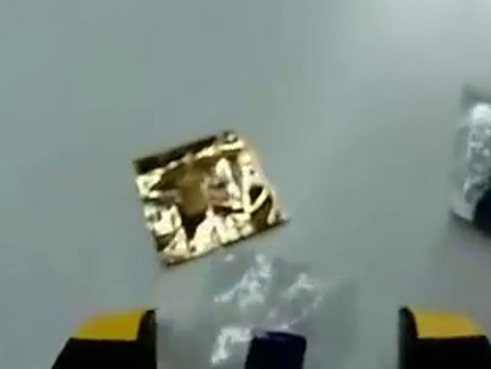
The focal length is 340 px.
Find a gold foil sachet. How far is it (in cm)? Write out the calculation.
Position in the image: (202, 198)
Edges: (143, 217), (262, 173)
Apparent size = √((262 − 143)² + (217 − 173)²) = 127 px
True size ≈ 6.3 cm
Depth = focal length × true size / apparent size = 340 × 6.3 / 127 = 16.9 cm
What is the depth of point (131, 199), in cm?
16.3
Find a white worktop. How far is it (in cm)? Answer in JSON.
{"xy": [202, 46], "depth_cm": 24.5}
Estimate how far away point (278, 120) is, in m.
0.19
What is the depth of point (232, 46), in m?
0.24
